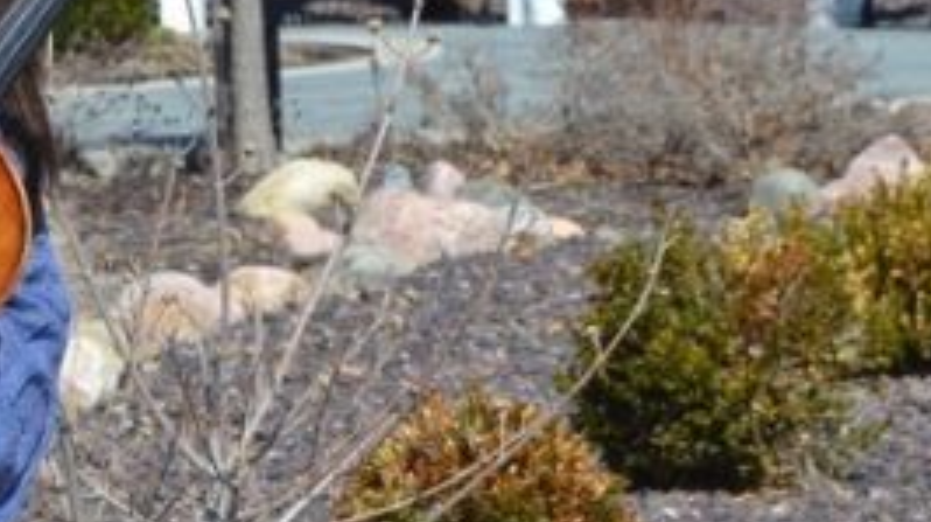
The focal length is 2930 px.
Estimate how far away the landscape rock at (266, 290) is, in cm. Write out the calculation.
Edges: (225, 292), (309, 286)
Actual size ~ 22.1 cm
Size in pixels = sqrt((309 - 225)**2 + (292 - 286)**2) = 84 px
Depth = focal length * actual size / size in pixels = 2930 * 22.1 / 84 = 770.9 cm
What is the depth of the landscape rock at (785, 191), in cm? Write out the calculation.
Edges: (748, 197), (821, 187)
Actual size ~ 22.9 cm
Size in pixels = sqrt((821 - 748)**2 + (197 - 187)**2) = 74 px
Depth = focal length * actual size / size in pixels = 2930 * 22.9 / 74 = 906.7 cm
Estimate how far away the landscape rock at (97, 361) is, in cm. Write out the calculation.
Edges: (92, 319), (92, 410)
Actual size ~ 20.2 cm
Size in pixels = 410 - 319 = 91 px
Depth = focal length * actual size / size in pixels = 2930 * 20.2 / 91 = 650.4 cm
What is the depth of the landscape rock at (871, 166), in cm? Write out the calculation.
Edges: (818, 197), (922, 158)
Actual size ~ 36.2 cm
Size in pixels = sqrt((922 - 818)**2 + (197 - 158)**2) = 111 px
Depth = focal length * actual size / size in pixels = 2930 * 36.2 / 111 = 955.5 cm
